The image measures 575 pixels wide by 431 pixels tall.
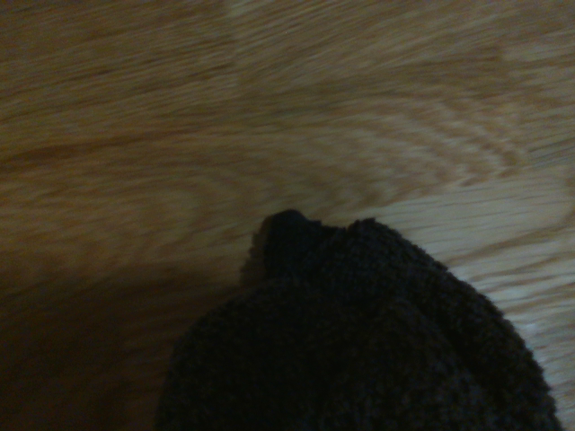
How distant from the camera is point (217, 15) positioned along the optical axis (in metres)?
0.126

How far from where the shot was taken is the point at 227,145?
4.76 inches

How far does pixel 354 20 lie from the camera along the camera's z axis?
12.7 centimetres

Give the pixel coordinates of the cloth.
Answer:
(359,341)

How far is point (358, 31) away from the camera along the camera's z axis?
12.7 centimetres

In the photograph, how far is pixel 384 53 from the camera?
126 millimetres

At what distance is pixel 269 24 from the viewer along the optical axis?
0.126 meters

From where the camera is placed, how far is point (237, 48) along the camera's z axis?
125 millimetres

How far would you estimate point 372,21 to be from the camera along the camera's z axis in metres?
0.128
